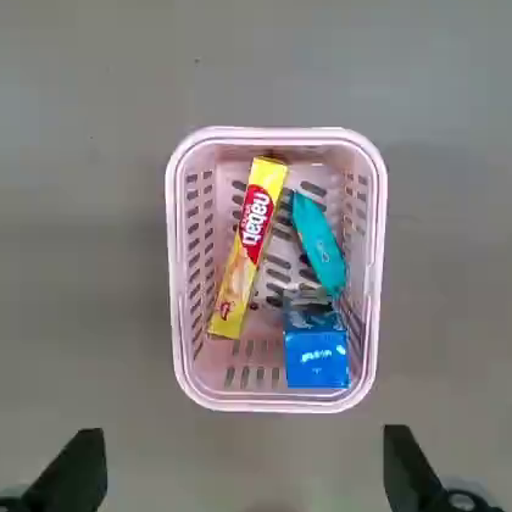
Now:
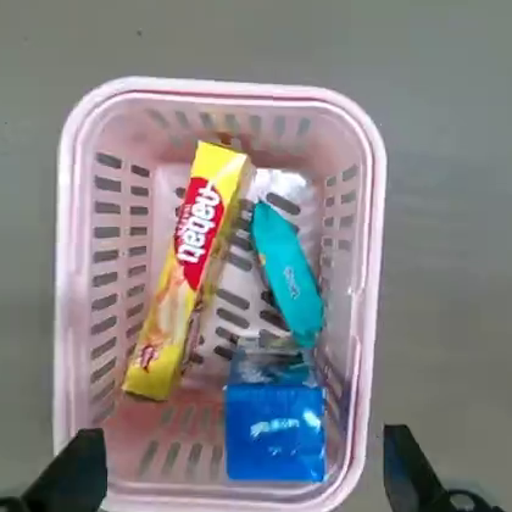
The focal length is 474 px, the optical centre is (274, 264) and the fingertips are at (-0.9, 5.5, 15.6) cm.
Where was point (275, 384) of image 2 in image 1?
[315, 329]
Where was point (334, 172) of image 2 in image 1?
[352, 171]
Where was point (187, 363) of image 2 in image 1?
[249, 311]
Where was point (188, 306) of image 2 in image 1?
[251, 275]
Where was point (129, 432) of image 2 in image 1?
[214, 359]
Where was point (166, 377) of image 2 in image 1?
[238, 323]
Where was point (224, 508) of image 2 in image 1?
[284, 406]
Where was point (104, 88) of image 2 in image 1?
[193, 137]
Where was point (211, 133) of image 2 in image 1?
[261, 149]
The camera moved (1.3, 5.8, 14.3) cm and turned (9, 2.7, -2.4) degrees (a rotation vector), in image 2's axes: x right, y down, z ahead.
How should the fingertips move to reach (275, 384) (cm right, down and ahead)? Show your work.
In image 1: (315, 329)
Lens distortion: small, but the point shifts too little to triangulate reliably
Depth by eye ≈ 28.3 cm
Right of the camera = (x - centre x) * depth / focal length = (275 - 274) * 28.3 / 474 = 0.1 cm
Down from the camera = (y - centre y) * depth / focal length = (384 - 264) * 28.3 / 474 = 7.2 cm
Offset = (right, down, depth) - fingertips = (0.1, 7.2, 28.3) - (-0.9, 5.5, 15.6) = (1.0, 1.7, 12.7) cm
Would closing now pinch that exact spot? no
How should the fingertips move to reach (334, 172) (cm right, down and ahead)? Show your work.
In image 1: (352, 171)
Lens distortion: small
Corrected for the turn = (352, 171) rotated by (-9, -2.7, 2.4) degrees = (330, 250)
Parallax in y = 250 - 172 = 78 px
Pixels from centre = 250 - 264 = -14 px
Depth = (focal length * move down - pixels from centre * move ahead) / parallax = (474 * 5.8 - (-14) * 14.3) / 78 = (2749.2 - (-200.2)) / 78 = 2949.4 / 78 = 37.8 cm
Right of the camera = (x - centre x) * depth / focal length = (334 - 274) * 37.8 / 474 = 4.8 cm
Down from the camera = (y - centre y) * depth / focal length = (172 - 264) * 37.8 / 474 = -7.3 cm
Offset = (right, down, depth) - fingertips = (4.8, -7.3, 37.8) - (-0.9, 5.5, 15.6) = (5.7, -12.8, 22.2) cm
Would closing now pinch that exact spot? no
